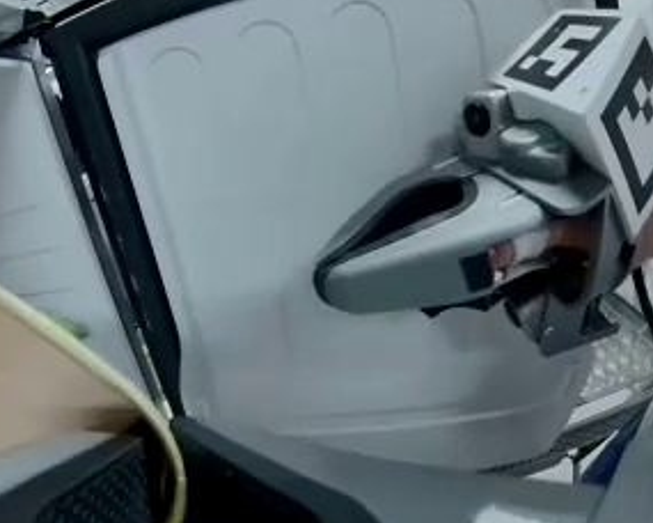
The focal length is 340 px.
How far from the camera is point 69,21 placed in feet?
0.513

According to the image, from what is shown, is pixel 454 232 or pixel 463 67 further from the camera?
pixel 463 67

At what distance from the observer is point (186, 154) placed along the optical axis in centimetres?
22.1

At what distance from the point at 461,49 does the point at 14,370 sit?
29.5cm

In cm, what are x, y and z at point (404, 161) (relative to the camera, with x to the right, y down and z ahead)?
(5.4, -6.6, 24.6)

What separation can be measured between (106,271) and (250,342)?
0.460 ft

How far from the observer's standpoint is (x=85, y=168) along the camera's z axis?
0.205 m

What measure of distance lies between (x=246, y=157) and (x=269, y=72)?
5.9 cm

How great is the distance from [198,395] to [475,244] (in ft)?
0.878

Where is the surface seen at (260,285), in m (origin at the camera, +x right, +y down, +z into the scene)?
(-0.051, 0.019, 0.274)

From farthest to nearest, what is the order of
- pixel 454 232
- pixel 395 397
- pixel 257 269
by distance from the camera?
pixel 395 397 > pixel 257 269 > pixel 454 232

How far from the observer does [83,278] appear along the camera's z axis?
240 mm

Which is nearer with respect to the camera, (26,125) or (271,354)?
(26,125)

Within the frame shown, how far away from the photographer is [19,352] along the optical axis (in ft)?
0.281

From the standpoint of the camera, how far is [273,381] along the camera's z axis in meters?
0.318

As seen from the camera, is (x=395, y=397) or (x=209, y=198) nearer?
(x=209, y=198)

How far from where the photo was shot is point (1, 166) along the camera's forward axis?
18.3cm

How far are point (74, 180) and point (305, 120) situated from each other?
179mm

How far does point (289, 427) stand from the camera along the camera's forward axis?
13.72 inches

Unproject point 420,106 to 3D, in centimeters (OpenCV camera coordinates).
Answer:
(6.6, -9.7, 23.1)

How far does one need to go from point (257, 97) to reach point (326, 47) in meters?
0.054

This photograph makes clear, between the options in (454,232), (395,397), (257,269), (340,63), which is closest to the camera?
(454,232)

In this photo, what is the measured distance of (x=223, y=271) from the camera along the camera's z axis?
264 millimetres
